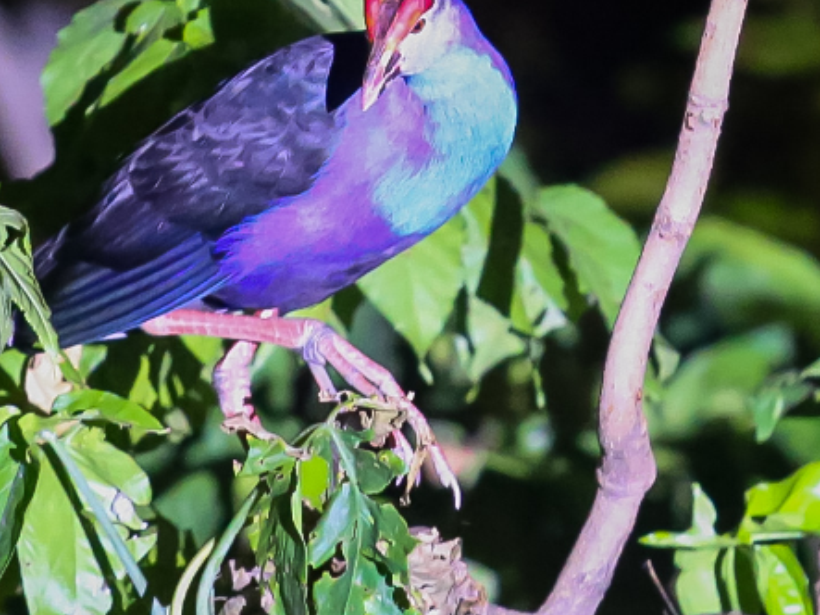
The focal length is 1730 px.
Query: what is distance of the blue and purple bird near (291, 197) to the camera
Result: approx. 101.3 cm
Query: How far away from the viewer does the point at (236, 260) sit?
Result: approx. 102.2 cm
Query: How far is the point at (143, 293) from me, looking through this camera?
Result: approx. 99.0 cm
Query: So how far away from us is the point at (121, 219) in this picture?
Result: approx. 99.4 cm
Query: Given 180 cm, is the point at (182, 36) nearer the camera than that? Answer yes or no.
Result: yes
